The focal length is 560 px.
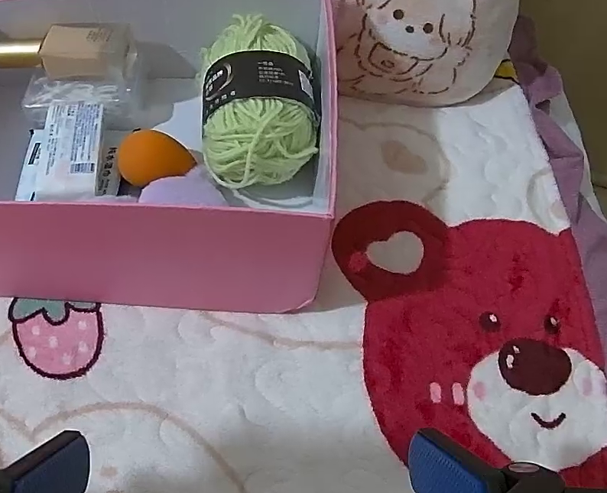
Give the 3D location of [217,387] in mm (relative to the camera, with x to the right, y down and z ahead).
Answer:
(-49, 81, 317)

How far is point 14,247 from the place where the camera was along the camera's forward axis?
27.6 centimetres

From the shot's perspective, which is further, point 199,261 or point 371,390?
point 371,390

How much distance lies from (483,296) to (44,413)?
11.03 inches

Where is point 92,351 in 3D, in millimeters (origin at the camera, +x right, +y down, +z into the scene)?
(-126, 62, 321)

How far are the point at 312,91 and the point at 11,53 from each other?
0.226 m

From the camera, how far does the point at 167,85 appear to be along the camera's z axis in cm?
43.0

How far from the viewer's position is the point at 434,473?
0.117 metres

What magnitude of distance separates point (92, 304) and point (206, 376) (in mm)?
88

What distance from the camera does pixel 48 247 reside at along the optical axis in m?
0.275

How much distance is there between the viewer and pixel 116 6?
1.213 ft

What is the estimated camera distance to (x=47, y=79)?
391 mm

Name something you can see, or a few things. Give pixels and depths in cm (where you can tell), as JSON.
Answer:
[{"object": "clear packet", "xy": [71, 94]}, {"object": "gold-capped bottle", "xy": [71, 52], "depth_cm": 36.6}, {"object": "orange egg-shaped sponge", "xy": [151, 155], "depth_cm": 36.1}, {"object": "green yarn skein", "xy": [258, 109], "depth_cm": 33.6}, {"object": "white carton", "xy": [63, 151], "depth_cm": 34.6}]

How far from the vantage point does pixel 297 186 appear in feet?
1.237

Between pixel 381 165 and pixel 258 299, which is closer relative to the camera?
pixel 258 299

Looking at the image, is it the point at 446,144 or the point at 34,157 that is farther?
the point at 446,144

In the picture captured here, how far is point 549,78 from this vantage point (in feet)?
1.516
